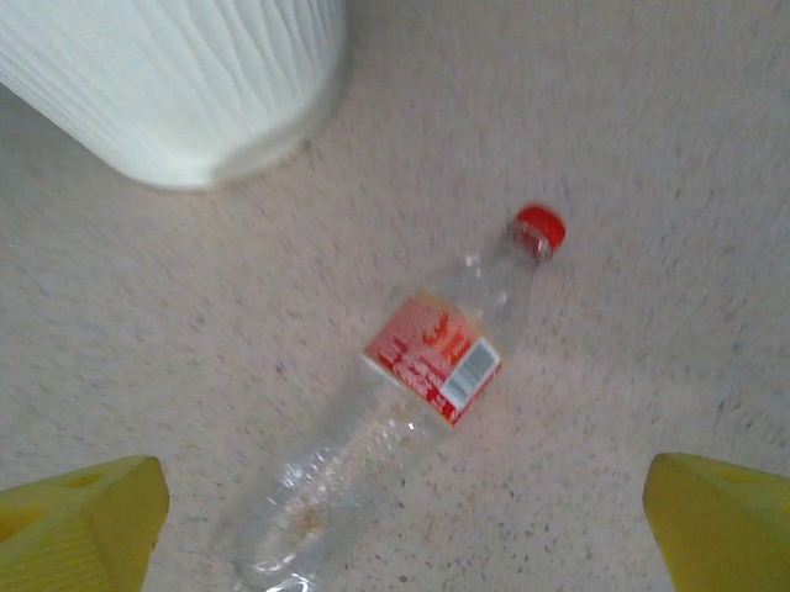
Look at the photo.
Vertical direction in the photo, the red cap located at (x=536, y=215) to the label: down.
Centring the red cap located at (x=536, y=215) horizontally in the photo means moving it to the left.
